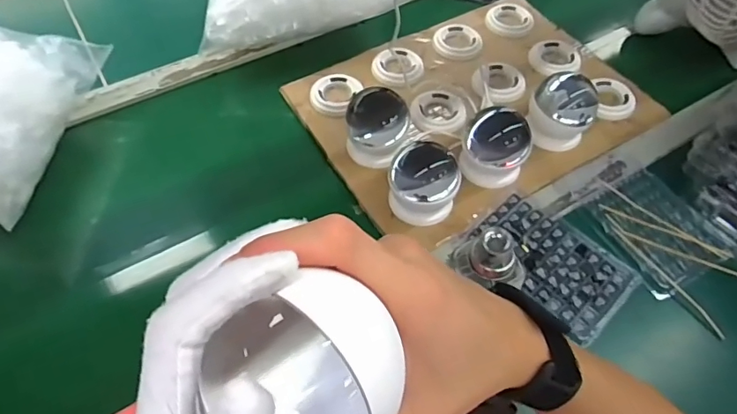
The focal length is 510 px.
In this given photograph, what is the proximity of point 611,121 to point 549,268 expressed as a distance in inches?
9.68

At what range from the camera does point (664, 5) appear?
2.447 feet

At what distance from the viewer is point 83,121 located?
67.2 cm

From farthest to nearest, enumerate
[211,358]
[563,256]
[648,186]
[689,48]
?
[689,48]
[648,186]
[563,256]
[211,358]

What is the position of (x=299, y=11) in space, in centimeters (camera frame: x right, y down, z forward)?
(-9.4, -26.5, 68.9)

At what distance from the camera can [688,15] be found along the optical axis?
0.726 meters

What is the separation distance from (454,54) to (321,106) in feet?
0.731

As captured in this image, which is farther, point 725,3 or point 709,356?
point 725,3

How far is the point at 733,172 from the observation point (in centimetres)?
55.8

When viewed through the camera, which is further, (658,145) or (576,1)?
(576,1)

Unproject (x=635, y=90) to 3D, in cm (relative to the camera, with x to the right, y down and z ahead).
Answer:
(36.7, -16.1, 70.1)

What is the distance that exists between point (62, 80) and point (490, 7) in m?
0.618

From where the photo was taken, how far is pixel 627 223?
58.7 cm

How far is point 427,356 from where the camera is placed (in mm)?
211

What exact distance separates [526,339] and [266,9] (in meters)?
0.576

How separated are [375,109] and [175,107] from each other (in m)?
0.325

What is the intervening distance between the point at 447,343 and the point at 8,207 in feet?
1.733

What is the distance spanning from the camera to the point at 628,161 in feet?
2.076

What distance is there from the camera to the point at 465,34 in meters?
0.766

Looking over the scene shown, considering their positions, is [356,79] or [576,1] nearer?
[356,79]

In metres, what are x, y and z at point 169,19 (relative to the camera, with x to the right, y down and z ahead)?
(-0.411, -0.387, 1.051)

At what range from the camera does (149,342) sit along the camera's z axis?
0.168 m

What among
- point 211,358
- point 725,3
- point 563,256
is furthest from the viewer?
point 725,3
